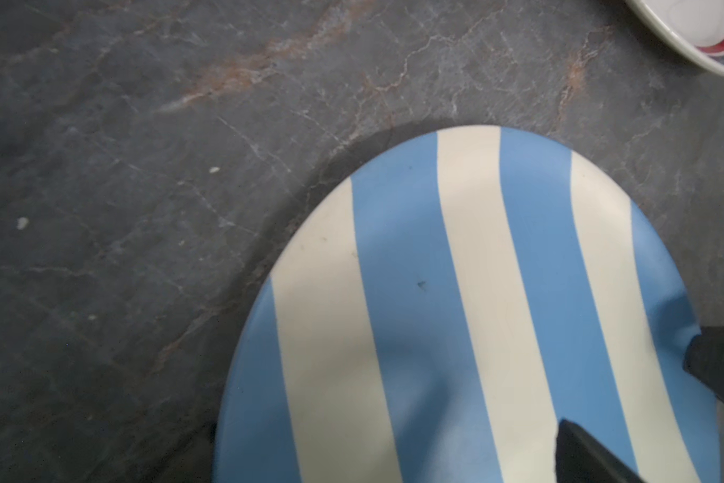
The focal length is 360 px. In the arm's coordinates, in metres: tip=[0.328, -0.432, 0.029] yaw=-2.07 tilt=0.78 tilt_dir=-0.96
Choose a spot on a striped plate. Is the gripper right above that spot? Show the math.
Striped plate: pixel (471, 306)
Where the gripper would land: (372, 428)
Offset right in the image ≈ 0.038 m
Offset up in the image ≈ 0.033 m
Image right, in the arm's axes = (cos(yaw), sin(yaw)) = (cos(-2.07), sin(-2.07)) = (-0.479, -0.878)
Image up, in the arm's axes = (-sin(yaw), cos(yaw)) = (0.878, -0.479)
Move = offset right × image right + offset up × image up = 0.038 × (-0.479, -0.878) + 0.033 × (0.878, -0.479) = (0.011, -0.049) m
New position = tip + move = (0.328, -0.432) + (0.011, -0.049) = (0.339, -0.481) m
Distance to move = √(0.011² + (-0.049)²) = 0.050 m
Lined up (within 0.02 m)? 0.050 ≥ 0.02, so no
